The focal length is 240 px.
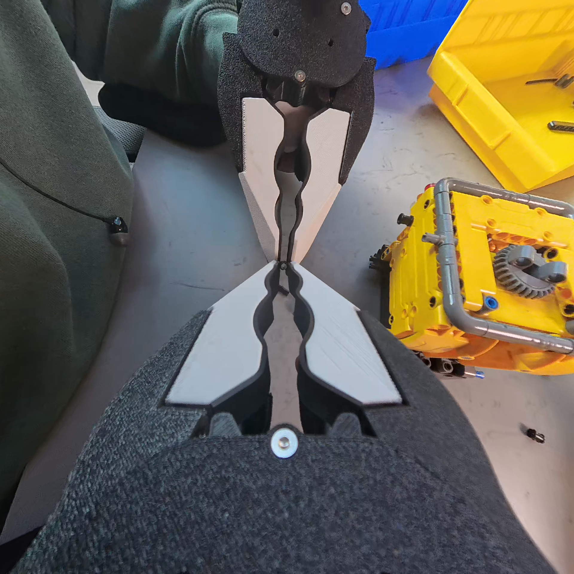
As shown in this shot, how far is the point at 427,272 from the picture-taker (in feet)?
0.430

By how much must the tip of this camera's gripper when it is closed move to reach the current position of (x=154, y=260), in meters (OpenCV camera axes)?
(-0.115, -0.008, 0.057)

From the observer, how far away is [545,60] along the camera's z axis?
0.374 metres

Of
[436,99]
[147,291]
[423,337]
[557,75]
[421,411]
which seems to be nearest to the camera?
[421,411]

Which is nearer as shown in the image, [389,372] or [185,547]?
[185,547]

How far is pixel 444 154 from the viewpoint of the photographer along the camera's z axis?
310 mm

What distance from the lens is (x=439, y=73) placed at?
0.300 m

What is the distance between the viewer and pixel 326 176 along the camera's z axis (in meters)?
0.147

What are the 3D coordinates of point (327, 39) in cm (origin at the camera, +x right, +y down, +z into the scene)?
(2.3, -13.8, 13.4)

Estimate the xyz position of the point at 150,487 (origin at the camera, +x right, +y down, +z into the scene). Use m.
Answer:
(-0.026, 0.037, 0.045)

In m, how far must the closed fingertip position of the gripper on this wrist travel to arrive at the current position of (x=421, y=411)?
0.108

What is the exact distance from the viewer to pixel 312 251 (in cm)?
23.3

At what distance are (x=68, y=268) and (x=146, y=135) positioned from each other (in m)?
0.194

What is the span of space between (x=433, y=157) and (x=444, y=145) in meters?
0.033

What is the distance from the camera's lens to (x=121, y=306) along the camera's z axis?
0.192 meters

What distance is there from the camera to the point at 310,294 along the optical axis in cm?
10.5

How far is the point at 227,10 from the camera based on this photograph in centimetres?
19.9

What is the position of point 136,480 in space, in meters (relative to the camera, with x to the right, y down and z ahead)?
(-0.029, 0.037, 0.046)

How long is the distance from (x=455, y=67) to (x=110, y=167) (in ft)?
1.265

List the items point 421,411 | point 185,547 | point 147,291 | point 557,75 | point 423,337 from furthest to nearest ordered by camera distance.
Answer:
point 557,75, point 147,291, point 423,337, point 421,411, point 185,547

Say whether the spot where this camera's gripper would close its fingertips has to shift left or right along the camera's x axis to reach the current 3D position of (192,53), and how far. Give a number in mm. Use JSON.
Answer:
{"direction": "left", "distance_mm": 84}

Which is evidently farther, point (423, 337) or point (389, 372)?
point (423, 337)

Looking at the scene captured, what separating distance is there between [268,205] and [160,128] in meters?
0.208

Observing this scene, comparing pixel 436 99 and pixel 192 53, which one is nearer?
pixel 192 53

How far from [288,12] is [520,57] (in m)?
0.444

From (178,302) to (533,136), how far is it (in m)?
0.504

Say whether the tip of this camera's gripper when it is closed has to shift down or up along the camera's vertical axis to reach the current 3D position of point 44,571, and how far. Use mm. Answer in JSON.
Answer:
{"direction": "down", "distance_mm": 60}
